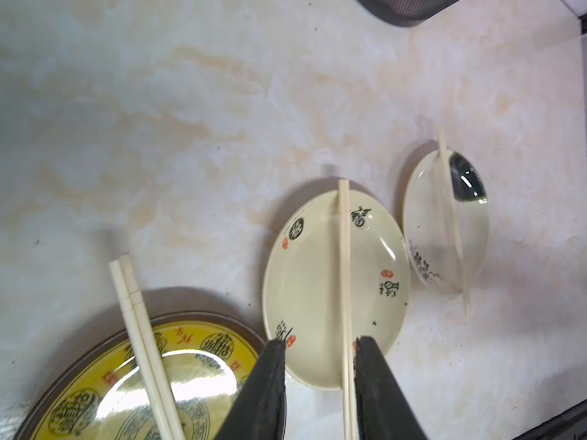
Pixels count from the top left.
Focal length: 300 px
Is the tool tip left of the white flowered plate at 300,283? No
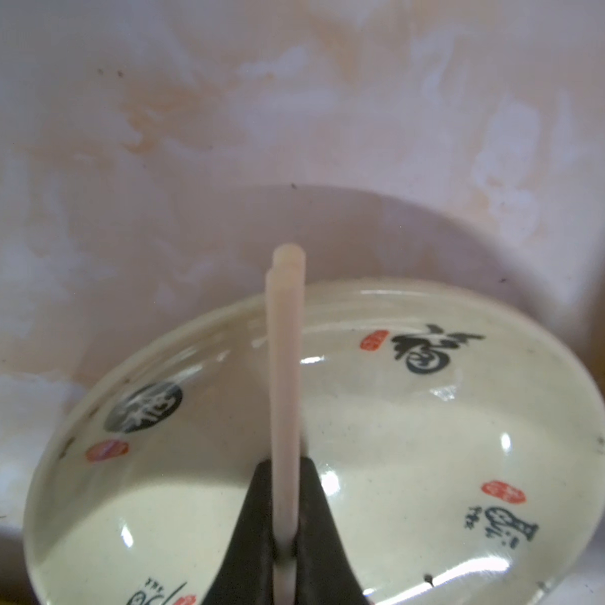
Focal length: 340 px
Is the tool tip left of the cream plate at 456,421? Yes
